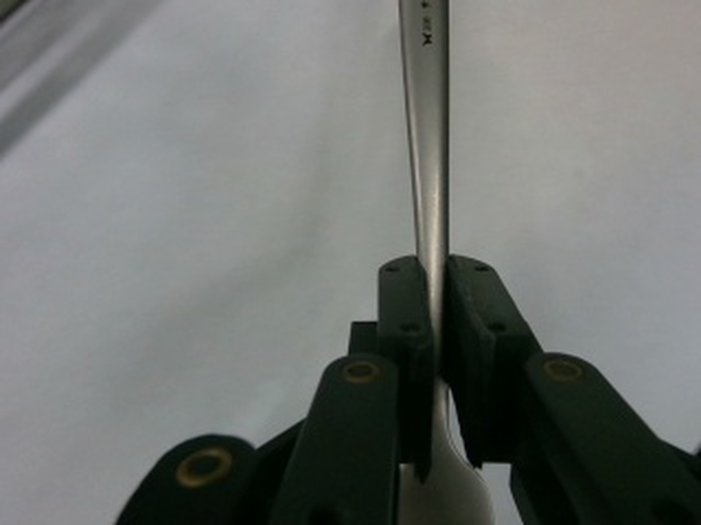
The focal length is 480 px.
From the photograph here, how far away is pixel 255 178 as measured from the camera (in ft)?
0.475

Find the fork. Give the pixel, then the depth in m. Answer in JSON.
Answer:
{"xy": [428, 165], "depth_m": 0.091}

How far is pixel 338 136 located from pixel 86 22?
81 millimetres

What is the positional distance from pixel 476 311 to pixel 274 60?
108 mm

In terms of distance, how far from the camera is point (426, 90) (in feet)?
0.312

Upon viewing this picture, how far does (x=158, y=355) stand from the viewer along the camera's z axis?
14.1 centimetres

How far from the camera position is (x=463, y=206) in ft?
0.475

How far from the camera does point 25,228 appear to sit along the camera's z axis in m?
0.143

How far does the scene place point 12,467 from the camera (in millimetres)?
138

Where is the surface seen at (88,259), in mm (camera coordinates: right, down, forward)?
(-74, -1, 143)

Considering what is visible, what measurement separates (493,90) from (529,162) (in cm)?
2.6

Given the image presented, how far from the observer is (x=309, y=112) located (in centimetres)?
14.6

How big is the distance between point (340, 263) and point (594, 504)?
0.104 meters

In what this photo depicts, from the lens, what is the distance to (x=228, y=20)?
14.8 cm

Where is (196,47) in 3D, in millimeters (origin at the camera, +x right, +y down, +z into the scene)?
(-46, -65, 147)
